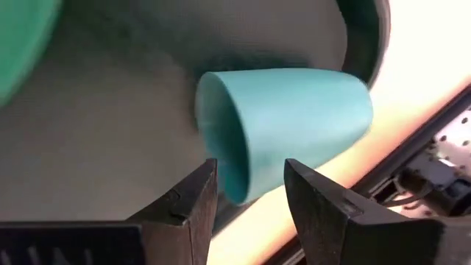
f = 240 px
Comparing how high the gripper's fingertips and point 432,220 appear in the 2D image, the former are higher.
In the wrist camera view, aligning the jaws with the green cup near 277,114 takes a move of 12 millimeters right and 21 millimeters up.
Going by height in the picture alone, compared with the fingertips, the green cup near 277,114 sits higher.
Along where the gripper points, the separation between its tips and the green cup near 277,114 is 23 millimeters.
